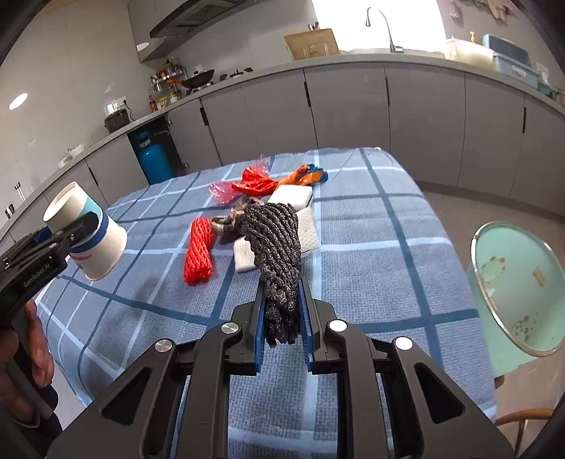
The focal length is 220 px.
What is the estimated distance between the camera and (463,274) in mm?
173

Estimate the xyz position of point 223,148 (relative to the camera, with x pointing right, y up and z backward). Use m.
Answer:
(-0.430, 0.633, -1.547)

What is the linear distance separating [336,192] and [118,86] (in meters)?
2.432

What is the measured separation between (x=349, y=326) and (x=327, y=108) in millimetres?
1207

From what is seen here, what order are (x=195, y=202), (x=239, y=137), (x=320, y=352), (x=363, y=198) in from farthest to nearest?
(x=239, y=137) > (x=195, y=202) > (x=363, y=198) > (x=320, y=352)

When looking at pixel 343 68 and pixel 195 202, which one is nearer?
pixel 195 202

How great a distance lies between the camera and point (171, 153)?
6.048 ft

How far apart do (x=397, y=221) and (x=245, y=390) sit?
0.261 metres

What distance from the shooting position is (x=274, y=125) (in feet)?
4.093

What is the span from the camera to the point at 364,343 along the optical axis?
0.065m

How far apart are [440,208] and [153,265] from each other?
1.258 m

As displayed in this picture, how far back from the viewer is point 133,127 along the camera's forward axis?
1275 mm

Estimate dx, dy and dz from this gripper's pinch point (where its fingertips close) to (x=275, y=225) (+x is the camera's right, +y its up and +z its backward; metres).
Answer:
(-0.004, 0.041, -0.020)

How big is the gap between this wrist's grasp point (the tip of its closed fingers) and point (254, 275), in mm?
125

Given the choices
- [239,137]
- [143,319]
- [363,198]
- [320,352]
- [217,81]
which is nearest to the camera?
[320,352]

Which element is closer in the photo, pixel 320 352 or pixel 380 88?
pixel 320 352

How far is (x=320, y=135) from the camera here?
115.9 cm

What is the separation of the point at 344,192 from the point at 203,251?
231 mm

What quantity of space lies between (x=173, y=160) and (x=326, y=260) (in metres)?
2.089

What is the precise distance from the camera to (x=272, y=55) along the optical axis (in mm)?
1357

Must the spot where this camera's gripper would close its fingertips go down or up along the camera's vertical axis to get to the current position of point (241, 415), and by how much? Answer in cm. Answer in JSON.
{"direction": "down", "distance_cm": 10.9}

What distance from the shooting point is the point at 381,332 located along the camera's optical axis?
16.0 centimetres

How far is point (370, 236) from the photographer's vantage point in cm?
25.2

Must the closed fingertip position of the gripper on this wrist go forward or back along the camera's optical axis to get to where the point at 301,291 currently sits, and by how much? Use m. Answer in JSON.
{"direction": "back", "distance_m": 0.024}

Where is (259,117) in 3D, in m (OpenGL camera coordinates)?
(-0.126, 0.724, -1.243)

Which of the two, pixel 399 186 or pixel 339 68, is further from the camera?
pixel 339 68

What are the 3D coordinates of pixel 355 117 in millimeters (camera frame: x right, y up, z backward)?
(399, 605, -991)
